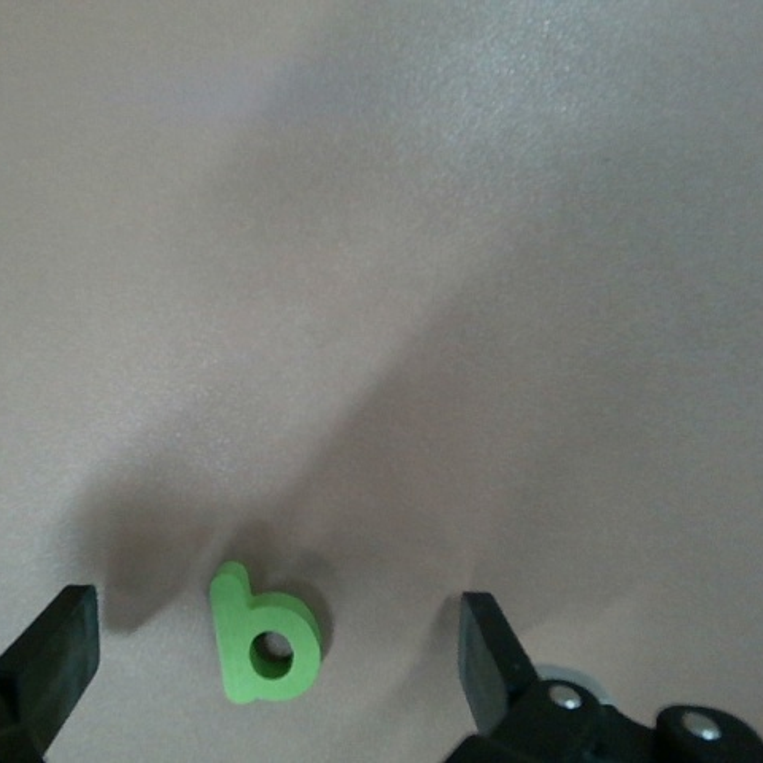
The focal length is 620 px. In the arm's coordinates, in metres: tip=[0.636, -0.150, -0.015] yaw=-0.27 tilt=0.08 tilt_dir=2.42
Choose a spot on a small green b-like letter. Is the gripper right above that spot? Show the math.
Small green b-like letter: pixel (244, 615)
Going straight down, the gripper lands at: (279, 621)
Offset right in the image ≈ -0.006 m
Offset up in the image ≈ 0.010 m
Image right, in the arm's axes = (cos(yaw), sin(yaw)) = (cos(-0.27), sin(-0.27)) = (0.964, -0.267)
Image up, in the arm's axes = (-sin(yaw), cos(yaw)) = (0.267, 0.964)
Move = offset right × image right + offset up × image up = -0.006 × (0.964, -0.267) + 0.010 × (0.267, 0.964) = (-0.003, 0.011) m
Target = tip + move = (0.636, -0.150) + (-0.003, 0.011) = (0.633, -0.139) m
Length of the move = √((-0.003)² + 0.011²) = 0.011 m
Lined up (within 0.02 m)? 0.011 < 0.02, so yes
